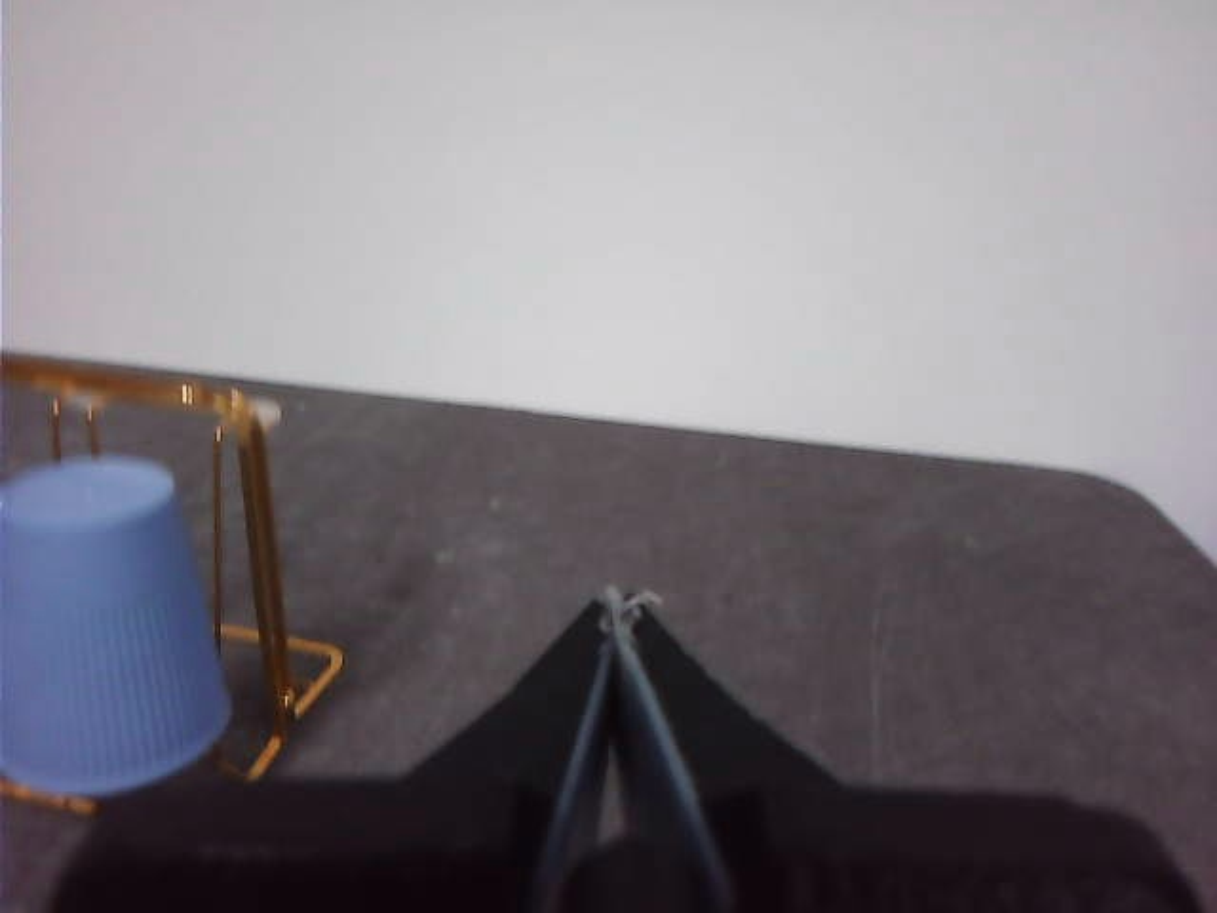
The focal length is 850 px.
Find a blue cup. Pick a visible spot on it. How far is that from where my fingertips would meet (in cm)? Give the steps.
Where the fingertips would meet: at (622, 619), depth ≈ 13.4 cm
Blue cup: at (111, 676), depth ≈ 30.9 cm
Forward = object depth - fingertip depth = 30.9 - 13.4 = 17.5 cm
Right of the fingertips ≈ -18.3 cm
Down from the fingertips ≈ 5.4 cm
Distance = √(forward² + right² + down²) = √(17.5² + (-18.3)² + 5.4²) = 25.9 cm
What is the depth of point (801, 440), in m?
0.80
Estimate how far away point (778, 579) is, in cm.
57.3
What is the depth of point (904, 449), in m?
0.80
